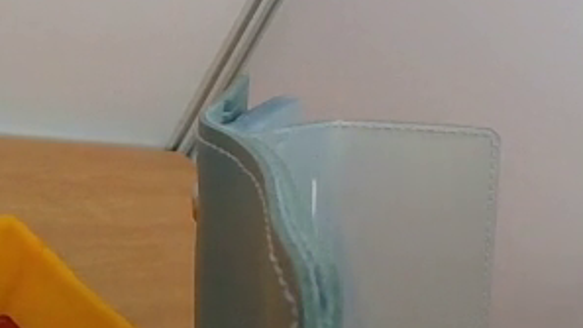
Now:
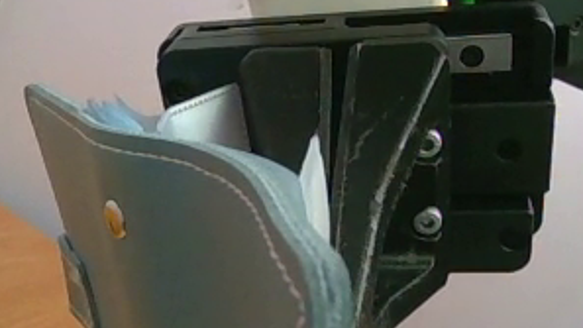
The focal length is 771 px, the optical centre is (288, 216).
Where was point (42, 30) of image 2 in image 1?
[305, 53]
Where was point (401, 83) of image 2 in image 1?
moved
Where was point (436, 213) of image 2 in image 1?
moved
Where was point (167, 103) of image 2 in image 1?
moved
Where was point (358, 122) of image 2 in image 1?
moved
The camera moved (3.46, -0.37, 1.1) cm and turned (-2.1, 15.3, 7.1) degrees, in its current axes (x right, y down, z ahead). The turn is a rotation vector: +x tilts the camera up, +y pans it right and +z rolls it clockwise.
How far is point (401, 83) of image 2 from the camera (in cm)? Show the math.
In image 1: it moved, so can't triangulate
Depth by eye ≈ 16.7 cm
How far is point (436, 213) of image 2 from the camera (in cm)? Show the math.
In image 1: it moved, so can't triangulate
Depth by eye ≈ 18.4 cm
